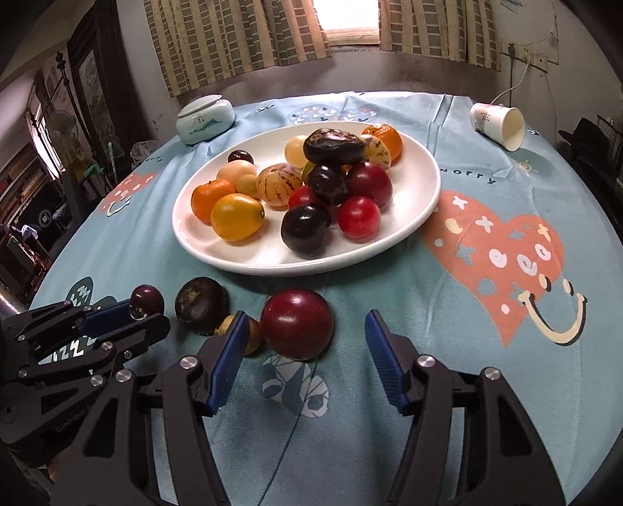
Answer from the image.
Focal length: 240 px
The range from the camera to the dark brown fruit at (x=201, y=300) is 143 millimeters.
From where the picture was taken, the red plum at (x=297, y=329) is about 115 millimeters away.
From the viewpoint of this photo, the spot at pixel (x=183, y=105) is 1053 millimeters away.
